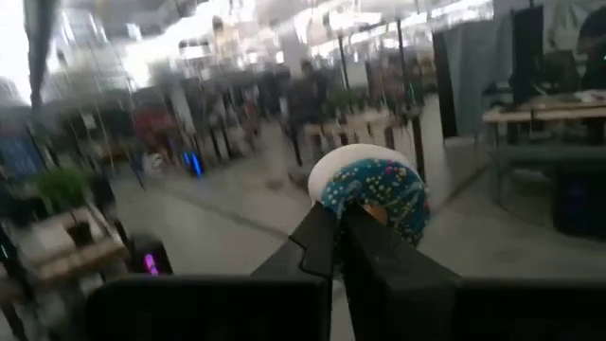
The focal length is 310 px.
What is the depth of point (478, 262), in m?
2.218
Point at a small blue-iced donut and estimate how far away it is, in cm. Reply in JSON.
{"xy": [363, 174], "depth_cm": 9.7}
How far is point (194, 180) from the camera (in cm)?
550.7
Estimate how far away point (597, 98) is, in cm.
220.7
